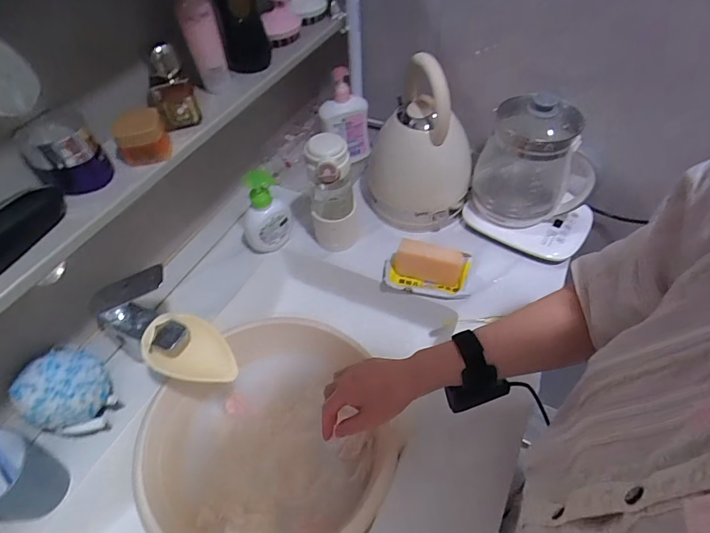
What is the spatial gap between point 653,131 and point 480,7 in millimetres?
405

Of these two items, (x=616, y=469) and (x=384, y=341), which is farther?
(x=384, y=341)

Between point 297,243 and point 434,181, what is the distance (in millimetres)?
275

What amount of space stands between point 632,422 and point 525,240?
20.03 inches

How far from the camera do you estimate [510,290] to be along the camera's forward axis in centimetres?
69.3

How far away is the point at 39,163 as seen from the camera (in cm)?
44.1

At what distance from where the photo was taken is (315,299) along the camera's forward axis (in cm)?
78.1

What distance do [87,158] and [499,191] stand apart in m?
0.618

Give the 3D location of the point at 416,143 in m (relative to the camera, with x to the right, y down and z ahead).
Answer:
(0.107, -0.213, 0.726)

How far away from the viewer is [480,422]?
0.550 metres

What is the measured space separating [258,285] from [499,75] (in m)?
0.669

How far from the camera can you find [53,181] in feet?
1.496

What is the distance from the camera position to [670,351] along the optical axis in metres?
0.267

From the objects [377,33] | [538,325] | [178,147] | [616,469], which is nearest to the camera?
[616,469]

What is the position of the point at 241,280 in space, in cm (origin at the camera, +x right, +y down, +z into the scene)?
(-20.5, 2.5, 75.8)

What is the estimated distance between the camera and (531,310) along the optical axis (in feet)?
1.521

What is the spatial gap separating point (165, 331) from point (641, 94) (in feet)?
3.025

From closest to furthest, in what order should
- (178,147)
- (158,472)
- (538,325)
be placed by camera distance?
(538,325) → (178,147) → (158,472)

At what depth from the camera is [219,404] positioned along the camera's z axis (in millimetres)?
660

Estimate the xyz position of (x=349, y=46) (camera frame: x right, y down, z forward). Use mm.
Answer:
(-11, -433, 827)

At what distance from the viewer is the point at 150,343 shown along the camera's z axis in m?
0.542

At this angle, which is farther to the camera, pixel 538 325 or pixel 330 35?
pixel 330 35
